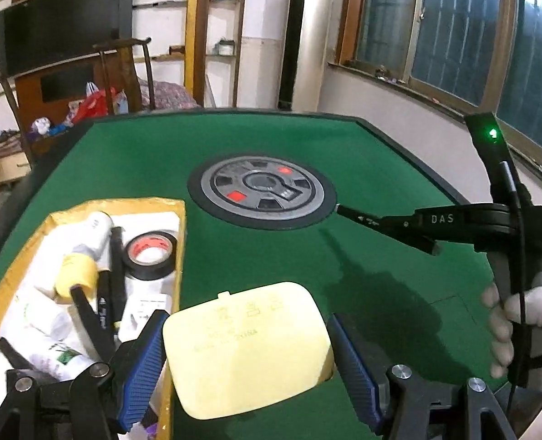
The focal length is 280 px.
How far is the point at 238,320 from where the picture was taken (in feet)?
0.33

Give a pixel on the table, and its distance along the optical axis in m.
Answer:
(390, 163), 0.597 m

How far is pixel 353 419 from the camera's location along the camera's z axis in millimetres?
170

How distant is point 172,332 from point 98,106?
7.050 feet

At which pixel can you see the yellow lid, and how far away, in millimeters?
[249,350], 94 millimeters

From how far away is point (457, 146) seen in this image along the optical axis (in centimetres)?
111.0

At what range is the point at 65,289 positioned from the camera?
0.19 meters

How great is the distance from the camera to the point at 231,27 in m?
1.85

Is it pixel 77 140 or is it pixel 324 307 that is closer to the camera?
pixel 324 307

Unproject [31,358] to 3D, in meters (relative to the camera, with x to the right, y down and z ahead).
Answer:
(-0.183, 0.104, 0.135)

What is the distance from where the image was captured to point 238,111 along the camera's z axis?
0.75 meters

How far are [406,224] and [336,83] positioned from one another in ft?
6.98

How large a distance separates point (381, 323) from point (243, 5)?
2.27 meters

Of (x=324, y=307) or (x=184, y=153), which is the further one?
(x=184, y=153)

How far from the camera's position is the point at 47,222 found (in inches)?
10.22

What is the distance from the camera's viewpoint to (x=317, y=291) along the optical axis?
0.907 ft

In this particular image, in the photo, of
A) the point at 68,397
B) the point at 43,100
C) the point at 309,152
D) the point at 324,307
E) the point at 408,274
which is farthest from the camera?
the point at 43,100

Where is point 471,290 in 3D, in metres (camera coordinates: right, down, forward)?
(0.276, 0.089, 0.300)

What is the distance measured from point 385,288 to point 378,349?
23.0 centimetres
